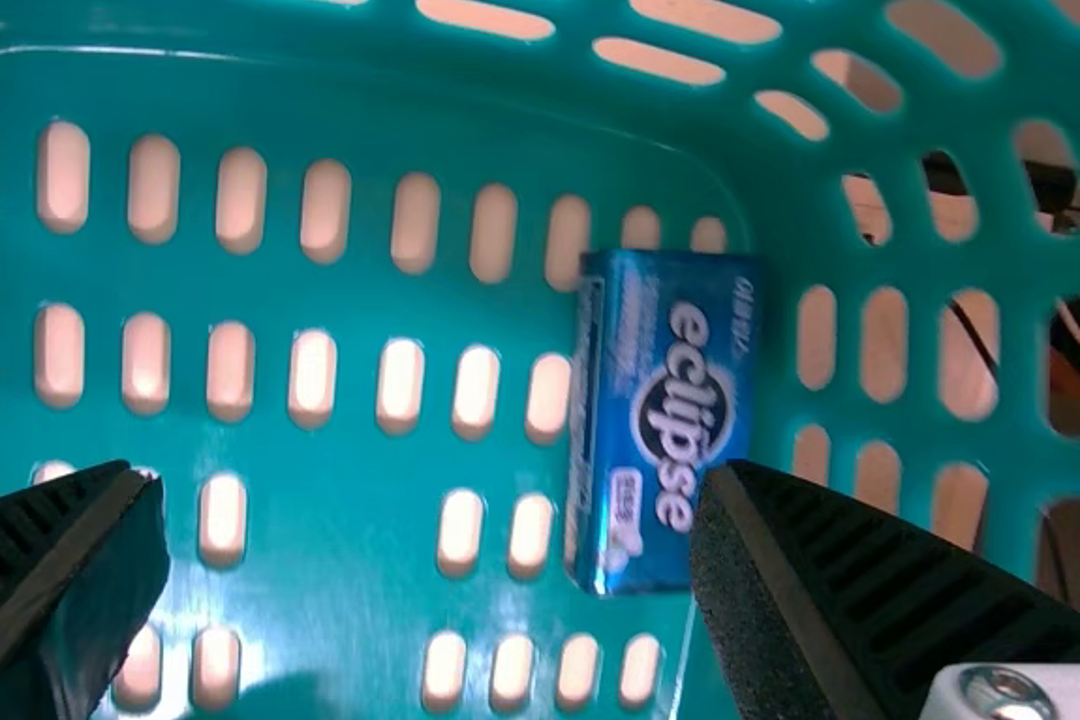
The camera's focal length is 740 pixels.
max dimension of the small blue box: 7 cm
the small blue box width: 4 cm
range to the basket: 16 cm
